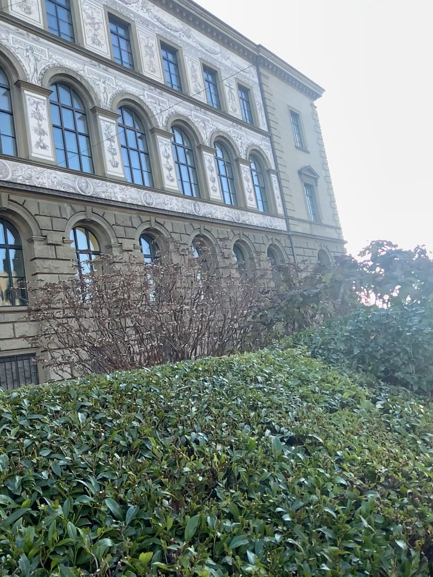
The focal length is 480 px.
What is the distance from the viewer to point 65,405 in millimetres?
1946

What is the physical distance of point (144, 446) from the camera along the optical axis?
5.79 feet

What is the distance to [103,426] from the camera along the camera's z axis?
1.85m

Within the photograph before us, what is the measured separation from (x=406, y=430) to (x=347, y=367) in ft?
3.13

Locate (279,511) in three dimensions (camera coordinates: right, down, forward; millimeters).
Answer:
(207, 740, 1543)

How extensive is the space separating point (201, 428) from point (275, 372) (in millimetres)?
1043

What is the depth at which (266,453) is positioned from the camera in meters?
1.90

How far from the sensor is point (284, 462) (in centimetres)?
185

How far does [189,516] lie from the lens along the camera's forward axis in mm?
1431

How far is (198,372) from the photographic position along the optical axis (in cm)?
277

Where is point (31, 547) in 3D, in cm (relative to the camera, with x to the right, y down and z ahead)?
(-46, 67, 120)

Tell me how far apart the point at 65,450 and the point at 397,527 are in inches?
45.2

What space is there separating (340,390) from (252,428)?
39.8 inches

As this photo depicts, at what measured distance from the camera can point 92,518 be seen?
135 cm

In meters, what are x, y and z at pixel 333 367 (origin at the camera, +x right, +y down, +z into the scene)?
(0.84, 0.60, 3.40)

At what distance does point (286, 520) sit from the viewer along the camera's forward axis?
151 cm

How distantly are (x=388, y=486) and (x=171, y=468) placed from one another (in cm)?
88
